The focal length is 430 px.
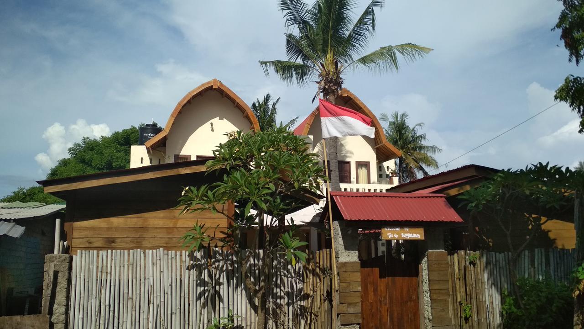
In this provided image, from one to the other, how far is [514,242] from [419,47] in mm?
9642

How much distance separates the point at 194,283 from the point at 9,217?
4.14 metres

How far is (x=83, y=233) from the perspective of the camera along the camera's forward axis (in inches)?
361

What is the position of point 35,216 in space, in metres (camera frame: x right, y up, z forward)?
(-5.34, -1.09, 8.99)

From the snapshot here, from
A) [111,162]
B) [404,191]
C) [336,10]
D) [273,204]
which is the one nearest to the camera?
[273,204]

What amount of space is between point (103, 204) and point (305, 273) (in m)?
4.60

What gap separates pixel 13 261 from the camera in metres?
9.40

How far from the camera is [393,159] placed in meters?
22.9

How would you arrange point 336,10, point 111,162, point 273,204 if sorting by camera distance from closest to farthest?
point 273,204
point 336,10
point 111,162

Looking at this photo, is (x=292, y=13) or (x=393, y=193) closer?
(x=393, y=193)

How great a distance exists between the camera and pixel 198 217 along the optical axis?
378 inches

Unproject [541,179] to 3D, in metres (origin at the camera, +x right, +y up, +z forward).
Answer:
(5.27, -0.31, 9.12)

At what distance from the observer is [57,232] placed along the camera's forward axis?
28.8 feet

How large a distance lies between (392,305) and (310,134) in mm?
12426

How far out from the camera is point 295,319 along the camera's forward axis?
8203mm

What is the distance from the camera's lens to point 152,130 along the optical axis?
75.0 feet

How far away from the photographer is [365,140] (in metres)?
21.0

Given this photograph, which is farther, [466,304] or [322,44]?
[322,44]

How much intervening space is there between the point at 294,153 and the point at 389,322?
384 centimetres

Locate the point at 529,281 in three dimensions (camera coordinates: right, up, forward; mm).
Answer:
(4815, -2359, 8734)

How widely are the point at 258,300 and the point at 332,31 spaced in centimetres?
1367

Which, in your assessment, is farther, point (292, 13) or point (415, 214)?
point (292, 13)

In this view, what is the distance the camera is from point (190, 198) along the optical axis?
7.70 m
